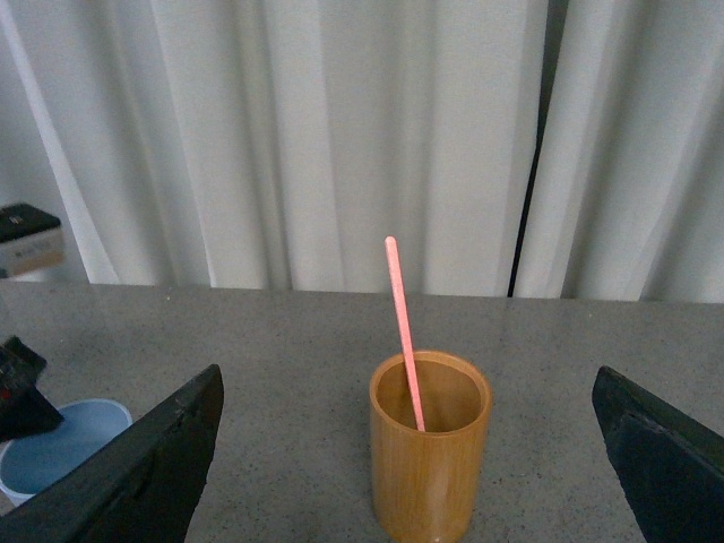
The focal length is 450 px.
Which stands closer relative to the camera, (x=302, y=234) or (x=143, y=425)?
(x=143, y=425)

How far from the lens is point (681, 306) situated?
62.1 centimetres

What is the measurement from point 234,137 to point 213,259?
7.23 inches

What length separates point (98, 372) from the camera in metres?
0.517

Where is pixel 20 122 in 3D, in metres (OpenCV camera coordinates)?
(-0.449, -0.203, 0.586)

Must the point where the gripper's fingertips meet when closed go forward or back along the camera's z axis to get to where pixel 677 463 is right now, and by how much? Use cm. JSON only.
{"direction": "back", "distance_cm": 2.5}

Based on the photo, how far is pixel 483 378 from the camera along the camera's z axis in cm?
31.0

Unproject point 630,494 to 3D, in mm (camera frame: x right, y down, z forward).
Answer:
(52, 43, 87)

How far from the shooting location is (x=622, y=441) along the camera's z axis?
3.51 inches

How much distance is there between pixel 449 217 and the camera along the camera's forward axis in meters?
0.586

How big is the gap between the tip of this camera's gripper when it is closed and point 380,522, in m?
0.302

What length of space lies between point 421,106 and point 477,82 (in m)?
0.074

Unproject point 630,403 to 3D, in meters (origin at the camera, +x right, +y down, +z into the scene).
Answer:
(0.052, 0.024, 0.086)

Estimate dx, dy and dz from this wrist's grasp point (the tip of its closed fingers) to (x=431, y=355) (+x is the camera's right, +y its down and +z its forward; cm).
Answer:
(4.2, 3.5, 23.0)

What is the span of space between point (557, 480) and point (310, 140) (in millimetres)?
439

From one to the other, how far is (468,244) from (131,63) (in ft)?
1.594

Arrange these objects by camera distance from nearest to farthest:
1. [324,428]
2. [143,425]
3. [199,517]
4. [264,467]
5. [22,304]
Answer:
[143,425]
[199,517]
[264,467]
[324,428]
[22,304]

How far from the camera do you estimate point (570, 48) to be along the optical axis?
1.575ft

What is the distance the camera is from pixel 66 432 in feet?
1.056

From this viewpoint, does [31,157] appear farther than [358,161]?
Yes

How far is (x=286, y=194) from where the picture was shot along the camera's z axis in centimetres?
60.6

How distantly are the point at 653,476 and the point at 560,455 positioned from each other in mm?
373

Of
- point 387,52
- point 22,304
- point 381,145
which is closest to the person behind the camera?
point 387,52

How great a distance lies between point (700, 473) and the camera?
2.80 inches

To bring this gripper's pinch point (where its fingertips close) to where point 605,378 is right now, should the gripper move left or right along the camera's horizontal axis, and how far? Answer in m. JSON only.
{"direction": "right", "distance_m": 0.044}

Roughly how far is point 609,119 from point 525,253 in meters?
0.193

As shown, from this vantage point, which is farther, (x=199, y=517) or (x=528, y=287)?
(x=528, y=287)
